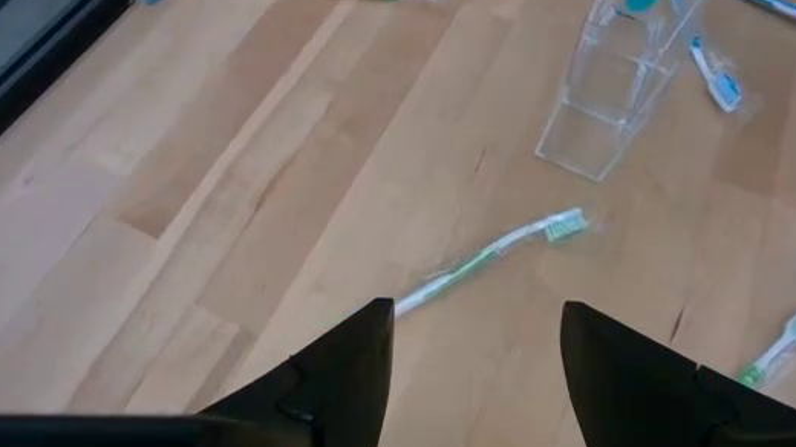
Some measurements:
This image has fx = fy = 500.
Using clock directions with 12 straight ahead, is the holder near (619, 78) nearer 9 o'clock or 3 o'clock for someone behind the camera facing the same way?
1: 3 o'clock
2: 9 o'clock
1: 3 o'clock
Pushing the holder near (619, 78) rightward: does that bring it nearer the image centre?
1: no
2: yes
1: no
